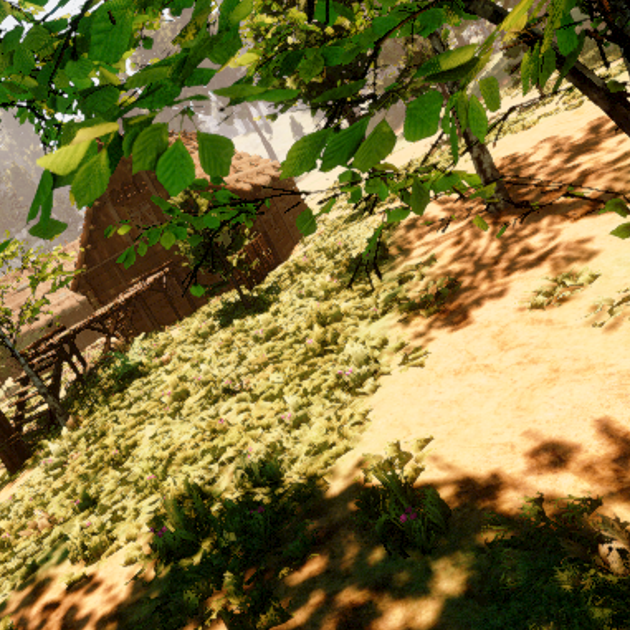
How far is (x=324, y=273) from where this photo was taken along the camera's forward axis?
12609 millimetres

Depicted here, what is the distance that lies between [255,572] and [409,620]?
1.54 metres

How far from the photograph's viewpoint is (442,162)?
15231 millimetres

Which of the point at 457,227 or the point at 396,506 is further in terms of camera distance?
the point at 457,227

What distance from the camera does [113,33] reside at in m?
1.09

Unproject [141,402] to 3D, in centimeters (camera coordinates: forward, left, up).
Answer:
(1085, 375, -189)

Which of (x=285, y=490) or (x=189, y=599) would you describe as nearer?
(x=189, y=599)

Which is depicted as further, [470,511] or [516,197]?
[516,197]

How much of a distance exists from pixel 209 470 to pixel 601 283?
5416 millimetres

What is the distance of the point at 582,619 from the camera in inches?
123

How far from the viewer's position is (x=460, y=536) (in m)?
4.15

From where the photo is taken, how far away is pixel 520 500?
4.26 metres

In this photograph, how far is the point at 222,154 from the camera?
34.3 inches

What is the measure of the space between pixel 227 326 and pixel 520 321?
7806mm

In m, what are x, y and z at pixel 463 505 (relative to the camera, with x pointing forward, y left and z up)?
(4.47, -1.19, -1.57)

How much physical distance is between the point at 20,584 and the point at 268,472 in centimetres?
360

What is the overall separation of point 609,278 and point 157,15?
5875mm

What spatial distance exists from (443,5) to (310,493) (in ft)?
15.8

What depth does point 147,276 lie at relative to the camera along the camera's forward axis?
69.1 ft

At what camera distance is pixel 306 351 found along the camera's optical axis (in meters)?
9.20

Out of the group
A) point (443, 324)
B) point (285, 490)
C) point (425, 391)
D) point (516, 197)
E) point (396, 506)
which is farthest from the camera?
point (516, 197)

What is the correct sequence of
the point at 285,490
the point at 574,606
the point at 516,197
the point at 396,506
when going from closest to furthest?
the point at 574,606, the point at 396,506, the point at 285,490, the point at 516,197

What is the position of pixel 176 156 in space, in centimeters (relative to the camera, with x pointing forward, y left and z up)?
(83, 22, 25)
